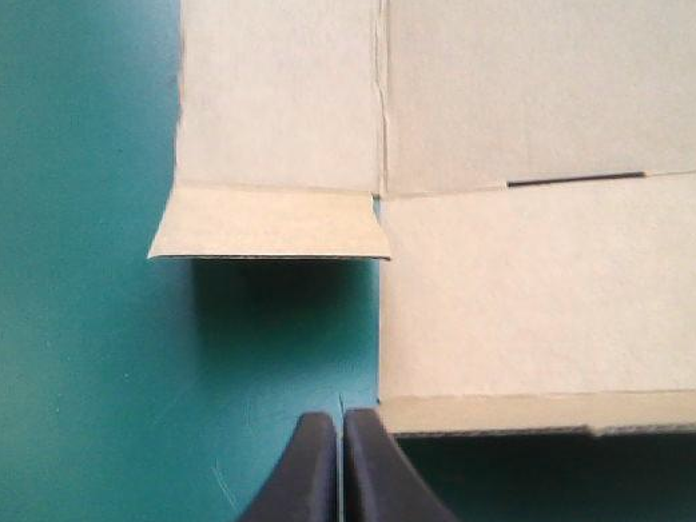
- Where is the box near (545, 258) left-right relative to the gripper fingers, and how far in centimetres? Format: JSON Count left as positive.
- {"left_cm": -10}
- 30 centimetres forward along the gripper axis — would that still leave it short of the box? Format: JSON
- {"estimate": false}
